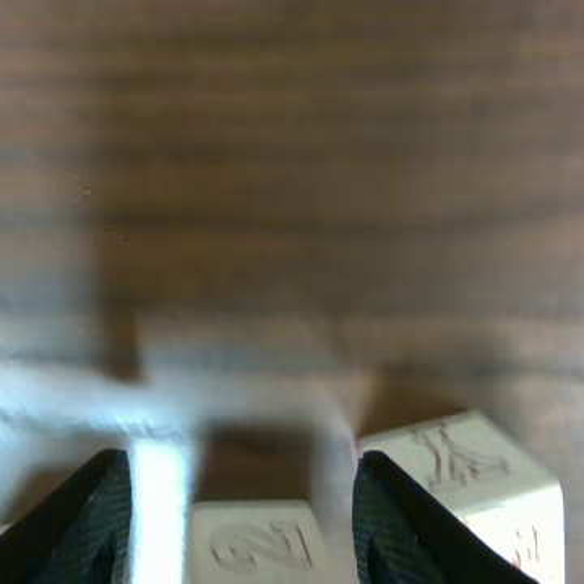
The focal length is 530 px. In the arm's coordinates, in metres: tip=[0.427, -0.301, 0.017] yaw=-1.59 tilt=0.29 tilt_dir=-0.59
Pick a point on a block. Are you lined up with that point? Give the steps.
Block: pixel (257, 541)
Going straight down, the gripper lands at: (217, 422)
Gap right in the picture: about 0.006 m
Gap up in the picture: about -0.021 m
Picture right, in the arm's axes = (cos(yaw), sin(yaw)) = (cos(-1.59), sin(-1.59)) = (-0.019, -1.000)
Picture up, in the arm's axes = (-sin(yaw), cos(yaw)) = (1.000, -0.019)
Move = gap right * picture right + gap up * picture up = 0.006 * (-0.019, -1.000) + (-0.021) * (1.000, -0.019) = (-0.021, -0.006) m
Goal = tip + move = (0.427, -0.301) + (-0.021, -0.006) = (0.406, -0.307) m
Length of the move = sqrt((-0.021)^2 + (-0.006)^2) = 0.022 m
Lined up (within 0.02 m)? 0.022 >= 0.02, so no
